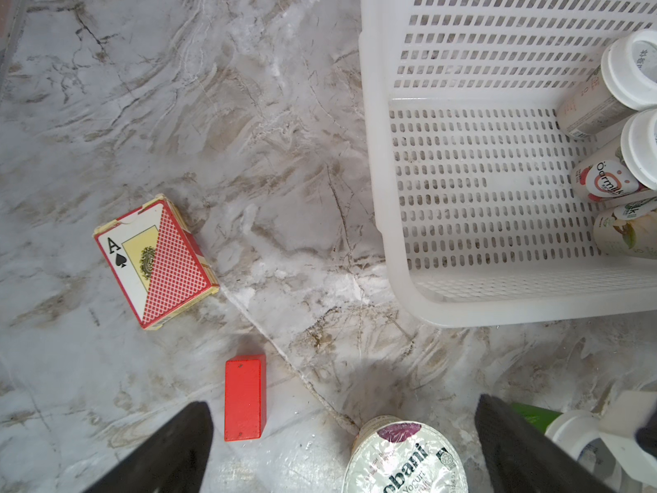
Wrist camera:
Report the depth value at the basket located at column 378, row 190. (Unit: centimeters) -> 18.1 cm.
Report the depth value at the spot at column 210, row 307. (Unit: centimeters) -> 26.1 cm.
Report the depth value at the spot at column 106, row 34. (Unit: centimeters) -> 30.9 cm.
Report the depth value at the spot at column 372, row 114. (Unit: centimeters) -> 19.0 cm.
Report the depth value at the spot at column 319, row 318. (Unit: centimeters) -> 26.3 cm.
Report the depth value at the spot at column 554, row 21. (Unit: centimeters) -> 24.5 cm.
